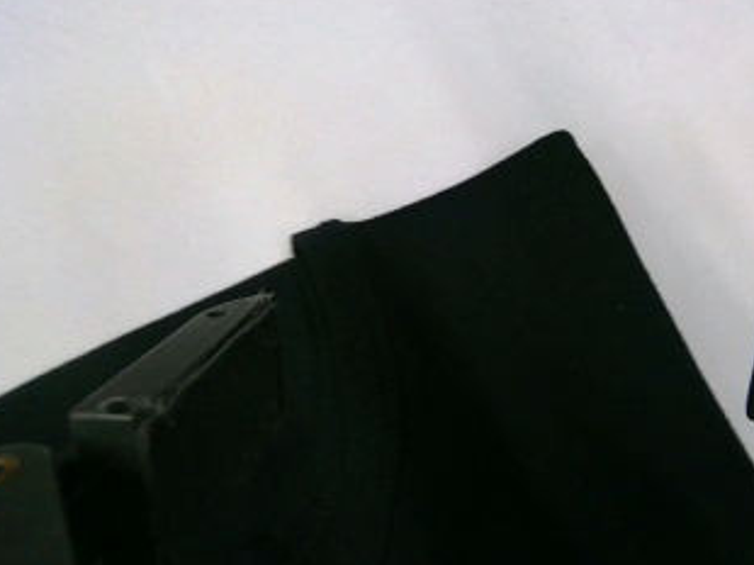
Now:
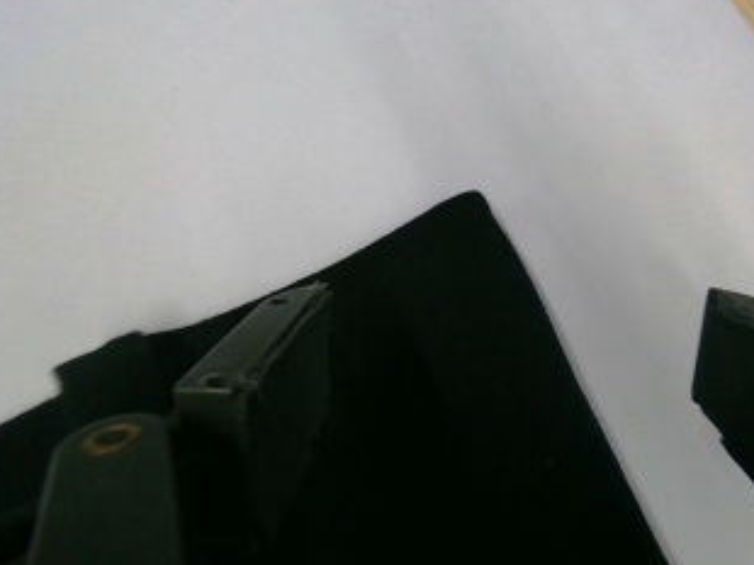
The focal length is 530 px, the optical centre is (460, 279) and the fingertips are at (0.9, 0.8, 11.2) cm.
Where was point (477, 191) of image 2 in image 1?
[565, 130]
